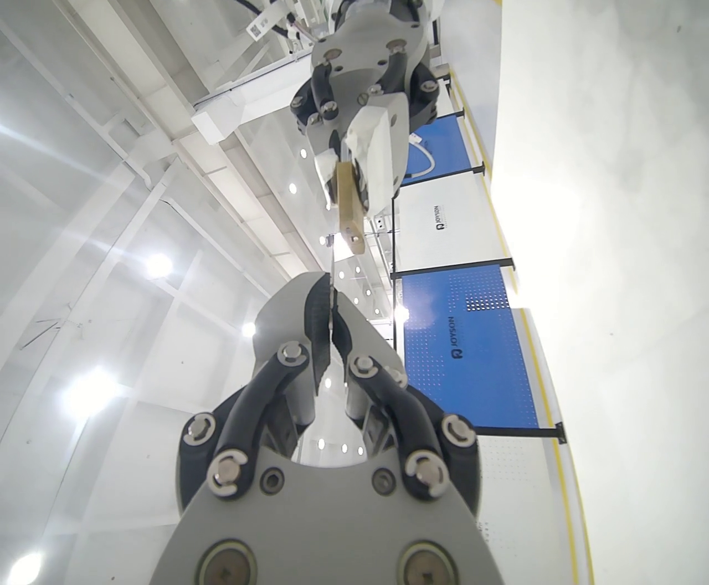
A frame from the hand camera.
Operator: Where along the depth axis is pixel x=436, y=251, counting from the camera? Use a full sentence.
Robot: The distance between the lens and pixel x=436, y=251 is 108.8 in.
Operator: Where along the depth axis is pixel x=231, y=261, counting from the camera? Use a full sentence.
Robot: The distance between the lens and pixel x=231, y=261 is 137.8 in.
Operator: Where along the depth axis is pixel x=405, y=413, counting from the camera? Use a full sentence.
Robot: The distance between the lens and pixel x=405, y=413 is 2.9 in.
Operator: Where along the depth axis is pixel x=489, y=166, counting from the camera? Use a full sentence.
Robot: The distance between the lens and pixel x=489, y=166 is 112.0 in.
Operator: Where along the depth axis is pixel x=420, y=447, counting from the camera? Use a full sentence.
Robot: The distance between the lens and pixel x=420, y=447 is 2.5 in.
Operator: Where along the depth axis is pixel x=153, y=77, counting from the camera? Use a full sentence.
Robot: The distance between the lens and pixel x=153, y=77 is 93.3 in.
